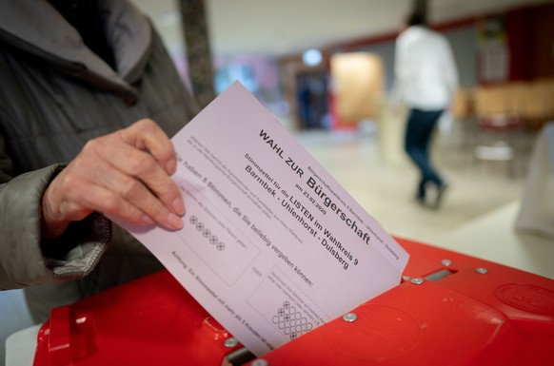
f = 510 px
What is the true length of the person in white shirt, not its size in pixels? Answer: 1.70 m
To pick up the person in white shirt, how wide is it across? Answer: 0.52 m
